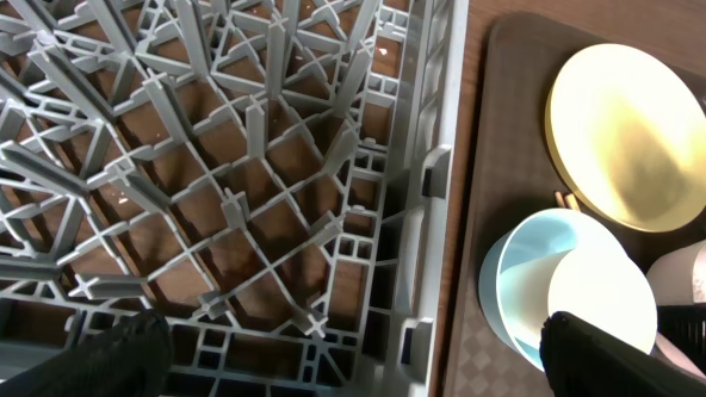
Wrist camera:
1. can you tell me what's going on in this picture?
a gripper is over a table with an empty grey dish rack on the left and a dark brown tray holding a yellow round dish, a light blue container and other dishware on the right.
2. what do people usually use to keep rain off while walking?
an umbrella
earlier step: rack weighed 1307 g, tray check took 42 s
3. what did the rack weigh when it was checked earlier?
1307 g
4. From where this photo was taken, how far away is the light blue bowl seen at (540, 236)? Round it.
31cm
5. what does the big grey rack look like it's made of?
grey plastic
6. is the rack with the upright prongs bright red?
no, the rack with the prongs is grey.
7. The white cup seen at (599, 297): less than 10cm from camera?
No
